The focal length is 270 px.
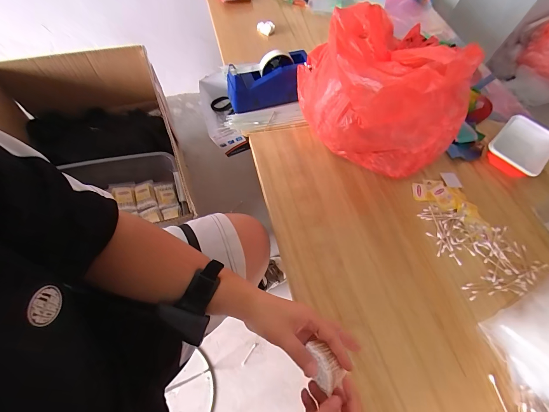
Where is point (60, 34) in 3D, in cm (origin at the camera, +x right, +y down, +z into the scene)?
(-83.8, -67.2, 105.1)

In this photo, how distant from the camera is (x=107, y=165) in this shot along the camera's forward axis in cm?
74.6

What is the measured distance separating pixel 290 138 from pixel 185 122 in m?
0.974

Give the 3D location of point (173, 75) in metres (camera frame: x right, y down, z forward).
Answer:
(-0.604, -0.782, 1.613)

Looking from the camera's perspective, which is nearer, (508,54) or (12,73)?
(12,73)

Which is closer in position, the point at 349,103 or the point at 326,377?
the point at 326,377

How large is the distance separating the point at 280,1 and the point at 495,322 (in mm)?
1068

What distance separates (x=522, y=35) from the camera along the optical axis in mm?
1401

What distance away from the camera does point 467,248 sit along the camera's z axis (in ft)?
1.745

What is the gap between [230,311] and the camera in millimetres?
380

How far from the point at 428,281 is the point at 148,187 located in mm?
756

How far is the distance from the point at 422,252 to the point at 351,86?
1.119 feet

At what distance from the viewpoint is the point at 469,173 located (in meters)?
0.624

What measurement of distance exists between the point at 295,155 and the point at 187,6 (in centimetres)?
106.9

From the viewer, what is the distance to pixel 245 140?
723 mm

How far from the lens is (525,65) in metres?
1.382

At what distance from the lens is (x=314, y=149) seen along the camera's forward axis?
2.081 ft

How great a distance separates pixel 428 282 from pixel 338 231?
18.8 centimetres

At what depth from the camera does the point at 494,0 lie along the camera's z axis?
1.200 metres

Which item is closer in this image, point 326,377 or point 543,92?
point 326,377

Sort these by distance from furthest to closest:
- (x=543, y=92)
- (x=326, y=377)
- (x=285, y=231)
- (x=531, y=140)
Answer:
1. (x=543, y=92)
2. (x=531, y=140)
3. (x=285, y=231)
4. (x=326, y=377)

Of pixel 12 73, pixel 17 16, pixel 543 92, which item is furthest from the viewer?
pixel 543 92

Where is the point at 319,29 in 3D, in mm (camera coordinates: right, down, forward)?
(154, -600, 913)
